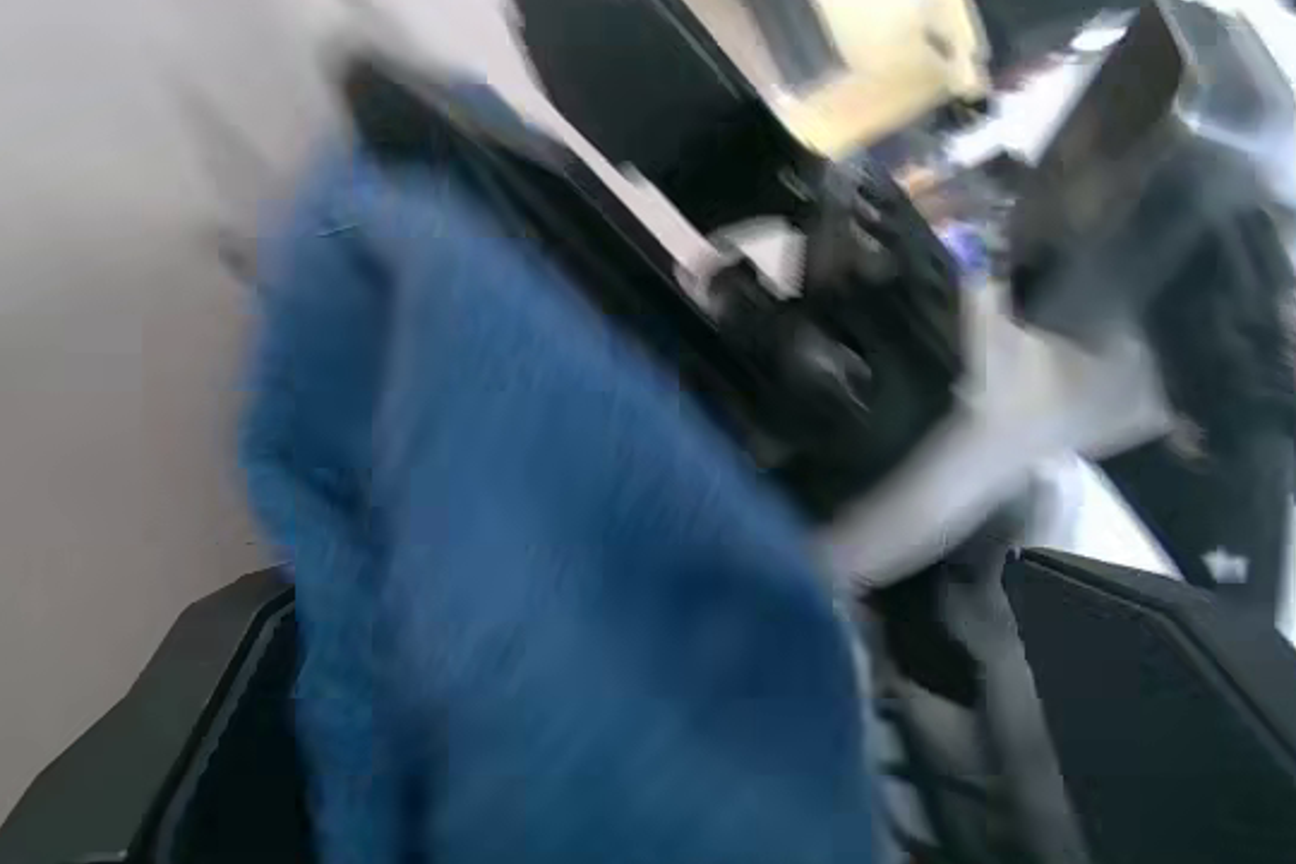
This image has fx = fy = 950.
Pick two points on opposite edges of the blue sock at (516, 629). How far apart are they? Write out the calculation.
True size: about 4.8 cm
Endpoints: (300, 668), (818, 576)
Size in pixels = sqrt((818 - 300)^2 + (668 - 576)^2) = 526 px
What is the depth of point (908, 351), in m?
0.136
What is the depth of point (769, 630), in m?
0.087
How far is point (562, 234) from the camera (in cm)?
11.5
